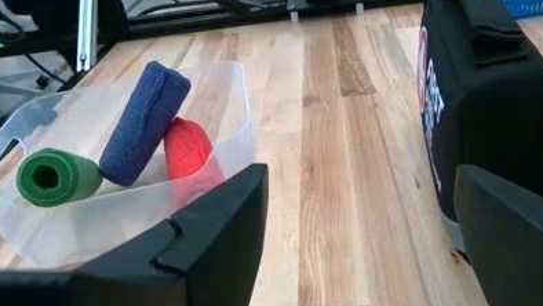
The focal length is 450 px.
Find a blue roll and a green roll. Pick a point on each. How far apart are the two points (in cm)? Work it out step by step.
Blue roll: at (161, 88), depth ≈ 37.4 cm
Green roll: at (58, 177), depth ≈ 29.6 cm
Difference in the image plane ≈ 7.4 cm
Depth difference = 37.4 − 29.6 = 7.8 cm
Straight-line distance = √(difference in the image plane² + depth difference²) = √(7.4² + 7.8²) = 10.8 cm
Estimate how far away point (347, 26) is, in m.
0.684
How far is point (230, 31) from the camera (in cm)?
73.3
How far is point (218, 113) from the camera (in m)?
0.493
